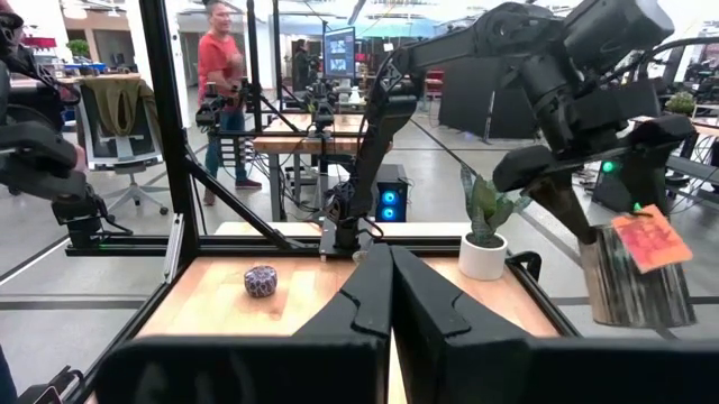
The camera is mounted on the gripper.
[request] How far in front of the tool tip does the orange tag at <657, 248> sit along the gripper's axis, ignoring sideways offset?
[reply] around 6.8 inches
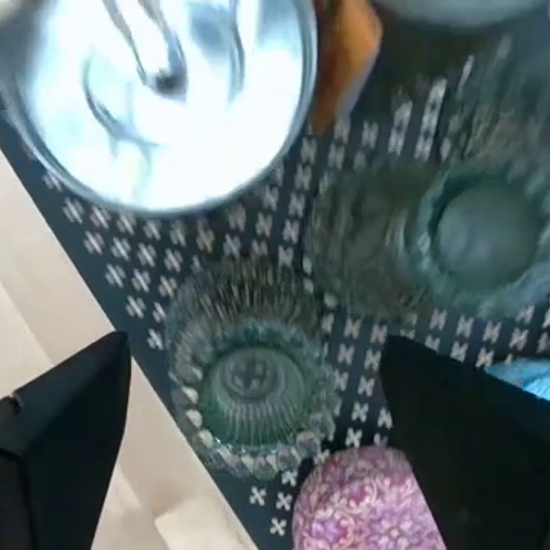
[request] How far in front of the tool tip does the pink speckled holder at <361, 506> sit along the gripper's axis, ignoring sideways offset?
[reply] around 1.4 inches
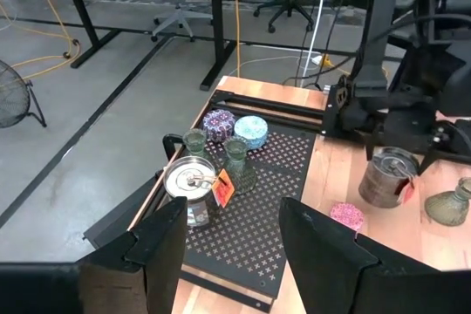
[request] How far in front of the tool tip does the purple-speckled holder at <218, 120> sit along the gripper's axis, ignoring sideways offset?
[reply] around 17.4 inches
